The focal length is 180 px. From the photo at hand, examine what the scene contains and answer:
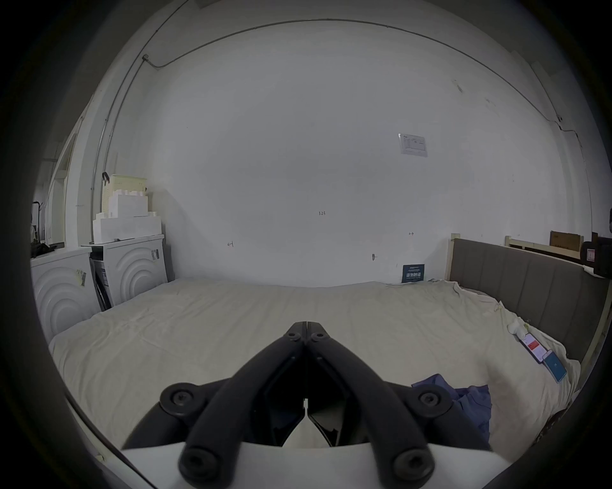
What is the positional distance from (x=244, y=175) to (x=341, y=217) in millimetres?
703

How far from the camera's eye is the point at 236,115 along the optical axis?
1068 millimetres

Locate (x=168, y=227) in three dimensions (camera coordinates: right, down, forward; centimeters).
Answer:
(-116.3, -15.0, 123.3)

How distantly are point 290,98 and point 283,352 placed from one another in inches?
57.73

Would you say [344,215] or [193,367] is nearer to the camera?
[193,367]

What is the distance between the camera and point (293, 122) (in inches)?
41.29

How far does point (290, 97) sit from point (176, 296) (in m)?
1.51

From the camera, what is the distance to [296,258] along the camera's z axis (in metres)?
1.17

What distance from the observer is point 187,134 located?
1114 mm

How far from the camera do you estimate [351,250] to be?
112.9 centimetres

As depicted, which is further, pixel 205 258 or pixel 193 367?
pixel 205 258

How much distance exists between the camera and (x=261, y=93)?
1028 millimetres

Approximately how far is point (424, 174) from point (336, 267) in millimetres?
893

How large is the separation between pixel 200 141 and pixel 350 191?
1221 millimetres

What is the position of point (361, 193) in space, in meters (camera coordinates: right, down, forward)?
(0.346, -0.326, 1.080)

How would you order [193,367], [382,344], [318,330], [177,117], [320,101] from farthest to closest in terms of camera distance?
[177,117]
[320,101]
[382,344]
[193,367]
[318,330]

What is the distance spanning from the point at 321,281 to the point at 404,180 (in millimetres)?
879

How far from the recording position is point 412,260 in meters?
1.10

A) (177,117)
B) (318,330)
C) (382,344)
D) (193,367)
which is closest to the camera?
(318,330)

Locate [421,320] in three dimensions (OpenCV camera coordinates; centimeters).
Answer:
(47.1, 30.8, 60.0)

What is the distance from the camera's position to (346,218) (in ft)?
3.63

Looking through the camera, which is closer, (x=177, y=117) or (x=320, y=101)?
(x=320, y=101)

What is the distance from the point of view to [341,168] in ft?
3.51
